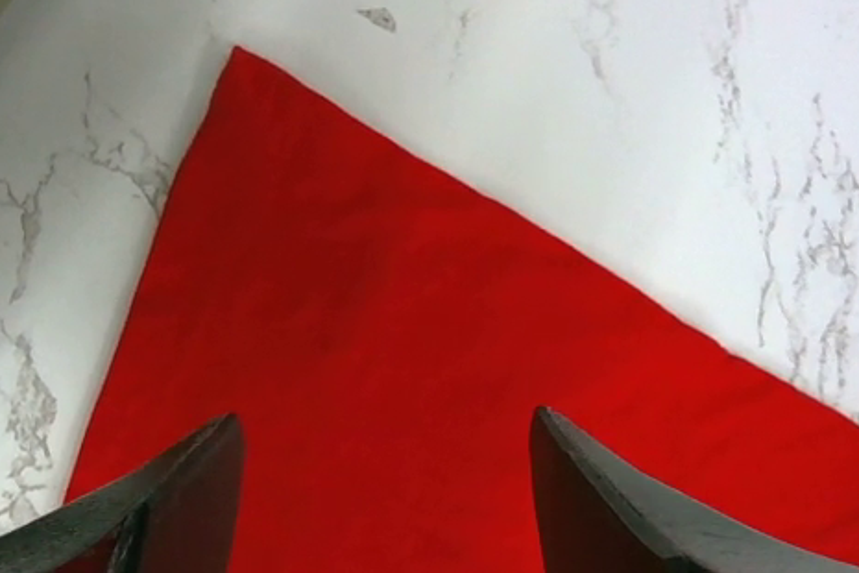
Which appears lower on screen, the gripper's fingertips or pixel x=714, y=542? pixel x=714, y=542
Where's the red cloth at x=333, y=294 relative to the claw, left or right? left
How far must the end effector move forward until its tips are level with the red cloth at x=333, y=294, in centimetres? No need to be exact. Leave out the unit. 6
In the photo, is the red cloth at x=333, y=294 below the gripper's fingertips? no
